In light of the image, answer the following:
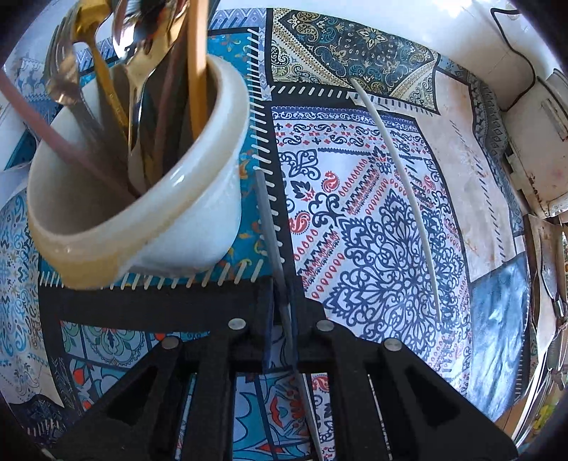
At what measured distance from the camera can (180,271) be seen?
100 mm

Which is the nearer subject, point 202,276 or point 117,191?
point 117,191

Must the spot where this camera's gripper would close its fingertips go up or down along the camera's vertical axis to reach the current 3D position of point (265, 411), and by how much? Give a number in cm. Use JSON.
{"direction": "down", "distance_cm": 8.1}

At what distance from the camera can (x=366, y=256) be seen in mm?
141

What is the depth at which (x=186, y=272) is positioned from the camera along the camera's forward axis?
0.110 metres

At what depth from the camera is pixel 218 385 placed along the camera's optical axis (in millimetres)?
48

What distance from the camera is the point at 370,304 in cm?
13.2

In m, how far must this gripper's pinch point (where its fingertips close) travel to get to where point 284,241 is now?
0.027

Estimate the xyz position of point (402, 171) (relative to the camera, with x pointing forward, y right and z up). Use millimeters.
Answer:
(168, 104, 51)

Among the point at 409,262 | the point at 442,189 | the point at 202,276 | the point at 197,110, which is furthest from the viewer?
the point at 442,189

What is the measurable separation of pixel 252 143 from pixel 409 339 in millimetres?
191

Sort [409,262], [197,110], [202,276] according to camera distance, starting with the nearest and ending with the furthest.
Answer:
[197,110] → [202,276] → [409,262]

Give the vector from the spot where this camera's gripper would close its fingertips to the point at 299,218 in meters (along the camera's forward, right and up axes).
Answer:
(0.011, 0.010, 0.041)

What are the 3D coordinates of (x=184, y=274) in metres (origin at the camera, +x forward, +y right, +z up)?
(0.111, -0.056, -0.025)

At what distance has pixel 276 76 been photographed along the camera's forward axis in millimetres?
185

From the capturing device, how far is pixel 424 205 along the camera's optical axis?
16.4cm

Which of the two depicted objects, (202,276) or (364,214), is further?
(364,214)

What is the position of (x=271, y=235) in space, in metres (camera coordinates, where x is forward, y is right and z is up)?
(0.135, -0.008, -0.004)

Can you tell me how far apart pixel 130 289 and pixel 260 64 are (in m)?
0.240

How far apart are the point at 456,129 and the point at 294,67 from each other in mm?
245

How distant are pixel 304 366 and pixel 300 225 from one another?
9.1 cm

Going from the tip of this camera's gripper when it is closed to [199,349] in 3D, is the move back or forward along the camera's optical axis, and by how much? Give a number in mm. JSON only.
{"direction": "back", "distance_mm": 65}

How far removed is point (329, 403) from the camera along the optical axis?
10.8cm

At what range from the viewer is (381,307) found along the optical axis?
13.2 centimetres

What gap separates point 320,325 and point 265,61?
245 millimetres

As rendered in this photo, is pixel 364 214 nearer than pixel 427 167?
Yes

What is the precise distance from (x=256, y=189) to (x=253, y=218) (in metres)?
0.021
